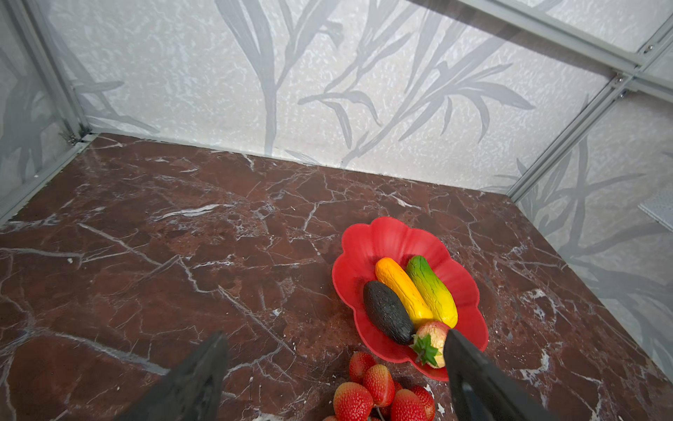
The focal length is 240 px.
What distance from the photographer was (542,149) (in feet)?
2.356

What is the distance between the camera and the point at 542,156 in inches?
28.51

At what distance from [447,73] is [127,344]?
71.5cm

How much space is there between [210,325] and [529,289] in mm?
620

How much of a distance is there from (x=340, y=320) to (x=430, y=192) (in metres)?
0.457

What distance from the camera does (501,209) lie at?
2.338ft

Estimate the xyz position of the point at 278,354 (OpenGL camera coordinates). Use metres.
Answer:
(-0.073, -0.176, -0.306)

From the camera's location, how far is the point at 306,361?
1.016 ft

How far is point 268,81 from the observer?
50.8 centimetres

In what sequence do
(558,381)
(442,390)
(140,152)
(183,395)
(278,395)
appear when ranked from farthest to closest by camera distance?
(140,152) > (558,381) > (442,390) > (278,395) > (183,395)

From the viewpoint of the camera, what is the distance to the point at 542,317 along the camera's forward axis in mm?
470

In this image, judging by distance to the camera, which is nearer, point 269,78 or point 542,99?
point 269,78

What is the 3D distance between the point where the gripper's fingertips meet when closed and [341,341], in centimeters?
27.4

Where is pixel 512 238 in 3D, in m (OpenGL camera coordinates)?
(0.472, -0.072, -0.630)

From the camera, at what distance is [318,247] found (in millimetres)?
439

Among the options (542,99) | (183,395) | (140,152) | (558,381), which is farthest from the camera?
(542,99)

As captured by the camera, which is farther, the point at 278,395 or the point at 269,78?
the point at 269,78

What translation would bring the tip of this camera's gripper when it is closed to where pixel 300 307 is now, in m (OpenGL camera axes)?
(-0.052, -0.087, -0.261)

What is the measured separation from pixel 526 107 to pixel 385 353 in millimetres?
689

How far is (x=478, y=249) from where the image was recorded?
55.8cm

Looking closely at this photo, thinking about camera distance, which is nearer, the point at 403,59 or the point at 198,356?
the point at 198,356

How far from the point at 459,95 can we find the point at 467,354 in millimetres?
643

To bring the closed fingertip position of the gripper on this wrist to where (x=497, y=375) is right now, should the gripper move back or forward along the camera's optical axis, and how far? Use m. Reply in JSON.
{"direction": "back", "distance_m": 0.026}

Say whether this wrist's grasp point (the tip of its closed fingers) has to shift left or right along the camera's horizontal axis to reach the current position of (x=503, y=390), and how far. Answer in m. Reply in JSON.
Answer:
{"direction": "right", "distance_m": 0.046}

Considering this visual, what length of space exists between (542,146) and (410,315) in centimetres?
70.2

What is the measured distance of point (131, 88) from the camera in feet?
1.586

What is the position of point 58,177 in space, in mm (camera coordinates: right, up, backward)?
(-464, 50, -395)
